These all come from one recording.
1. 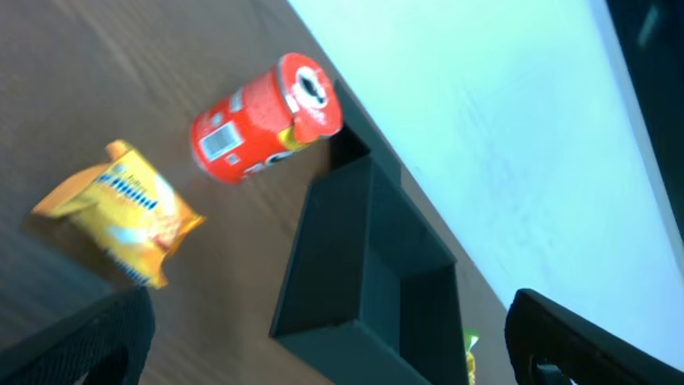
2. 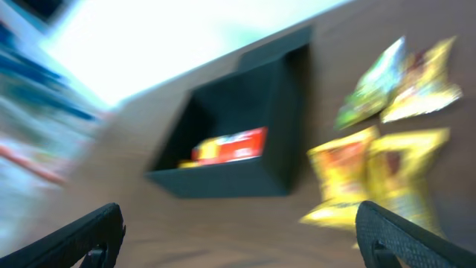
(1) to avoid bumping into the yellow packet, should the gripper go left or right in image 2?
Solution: left
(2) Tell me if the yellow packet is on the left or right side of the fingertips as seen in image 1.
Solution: left
